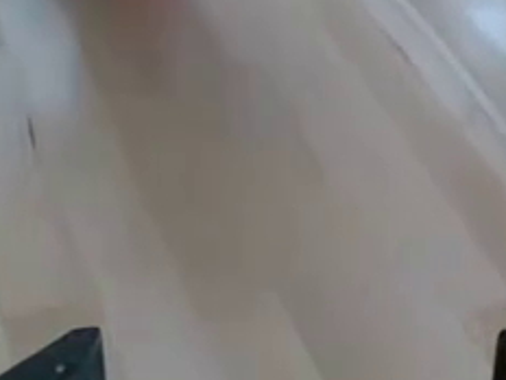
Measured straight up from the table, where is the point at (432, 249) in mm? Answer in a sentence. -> Its height is 0 millimetres.
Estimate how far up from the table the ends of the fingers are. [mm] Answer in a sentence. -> The drop is 222 millimetres.
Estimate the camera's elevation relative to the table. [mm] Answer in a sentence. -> The camera is at 316 millimetres.
